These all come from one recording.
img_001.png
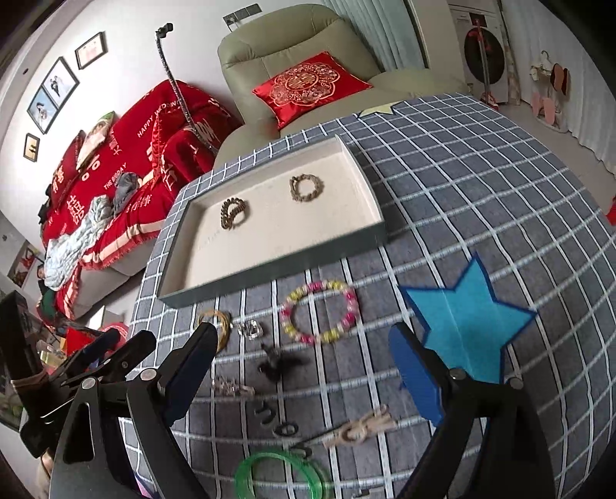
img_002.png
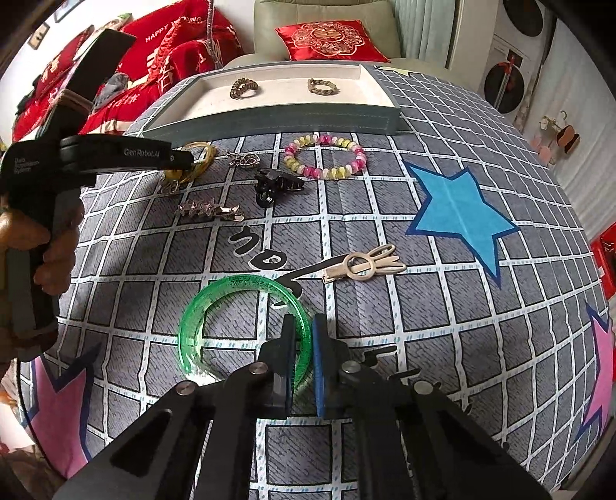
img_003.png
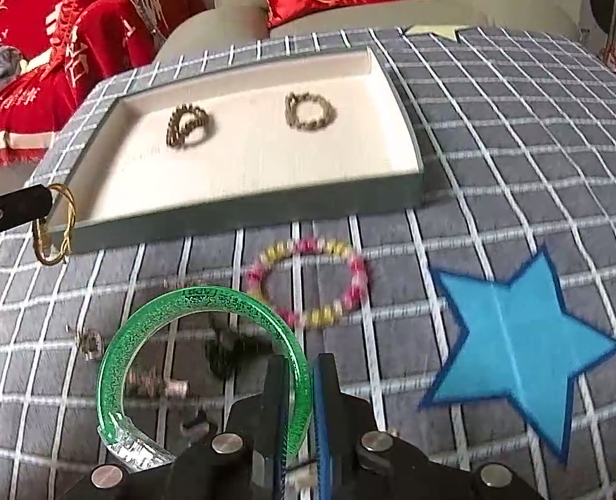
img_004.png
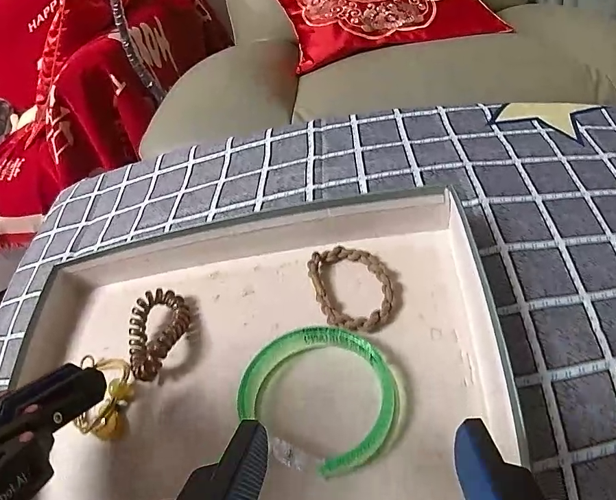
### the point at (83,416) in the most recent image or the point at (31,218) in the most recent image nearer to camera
The point at (83,416) in the most recent image.

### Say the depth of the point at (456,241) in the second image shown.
15.2 cm.

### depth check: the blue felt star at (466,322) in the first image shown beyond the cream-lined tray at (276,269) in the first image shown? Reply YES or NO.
NO.

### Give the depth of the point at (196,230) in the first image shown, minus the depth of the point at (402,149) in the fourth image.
5.6 cm.

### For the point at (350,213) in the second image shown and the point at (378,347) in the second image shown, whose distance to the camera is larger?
The point at (350,213) in the second image shown.

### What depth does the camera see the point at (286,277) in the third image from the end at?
14.3 cm.

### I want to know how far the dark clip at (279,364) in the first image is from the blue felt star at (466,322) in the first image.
15.8 cm.

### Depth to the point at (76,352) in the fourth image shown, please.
26.1 cm.

